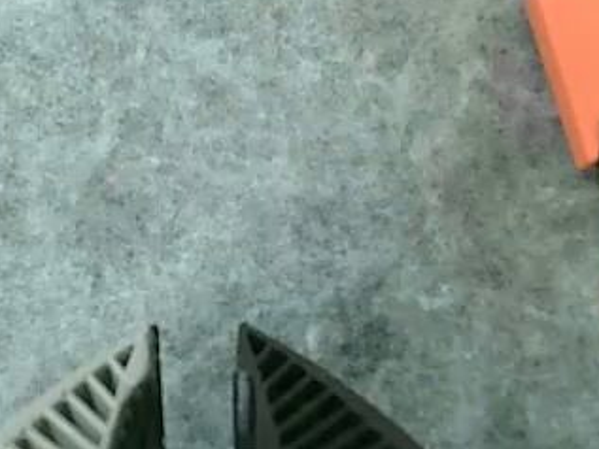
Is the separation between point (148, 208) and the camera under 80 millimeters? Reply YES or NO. NO
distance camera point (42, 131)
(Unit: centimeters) 17.1 centimeters
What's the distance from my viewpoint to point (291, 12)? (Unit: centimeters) 18.0 centimeters
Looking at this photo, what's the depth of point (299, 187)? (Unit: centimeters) 17.5 centimeters
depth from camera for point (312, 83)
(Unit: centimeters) 17.8 centimeters
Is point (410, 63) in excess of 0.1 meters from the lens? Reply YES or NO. YES
